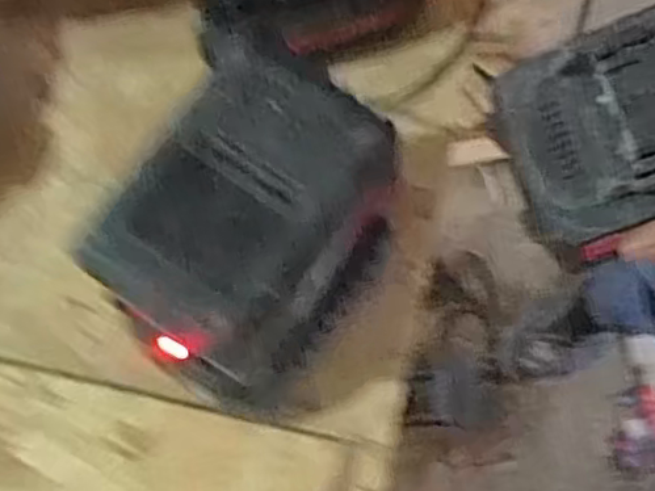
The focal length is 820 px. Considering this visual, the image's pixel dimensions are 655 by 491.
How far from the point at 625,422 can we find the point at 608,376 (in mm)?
73

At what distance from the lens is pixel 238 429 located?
1.307ft

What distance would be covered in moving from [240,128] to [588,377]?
1.024 metres

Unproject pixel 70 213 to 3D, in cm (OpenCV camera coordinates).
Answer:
(-13.4, -1.6, 43.9)

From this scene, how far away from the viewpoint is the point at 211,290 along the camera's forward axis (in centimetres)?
28.1

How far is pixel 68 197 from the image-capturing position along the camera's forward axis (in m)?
0.441

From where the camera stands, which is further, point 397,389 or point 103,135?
point 103,135

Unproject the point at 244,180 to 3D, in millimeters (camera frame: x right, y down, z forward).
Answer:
(-28, -22, 290)

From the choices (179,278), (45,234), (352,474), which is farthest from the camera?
(45,234)

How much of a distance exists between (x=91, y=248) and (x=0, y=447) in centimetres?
16.6

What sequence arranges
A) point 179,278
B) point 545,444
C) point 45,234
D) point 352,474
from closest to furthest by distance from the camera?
point 179,278
point 352,474
point 45,234
point 545,444

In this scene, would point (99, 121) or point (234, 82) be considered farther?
point (99, 121)

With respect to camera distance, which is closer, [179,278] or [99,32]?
[179,278]

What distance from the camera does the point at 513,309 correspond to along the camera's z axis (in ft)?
4.015

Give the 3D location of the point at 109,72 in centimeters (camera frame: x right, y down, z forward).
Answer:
(-11.9, -9.5, 46.3)

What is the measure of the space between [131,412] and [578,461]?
94.1cm

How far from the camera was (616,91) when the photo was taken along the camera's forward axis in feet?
0.909

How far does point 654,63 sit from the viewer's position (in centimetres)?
27.4

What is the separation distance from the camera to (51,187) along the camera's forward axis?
1.456 feet

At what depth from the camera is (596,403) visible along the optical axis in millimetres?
1200

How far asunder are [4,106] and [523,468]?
0.932 m

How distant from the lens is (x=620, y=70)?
0.914ft
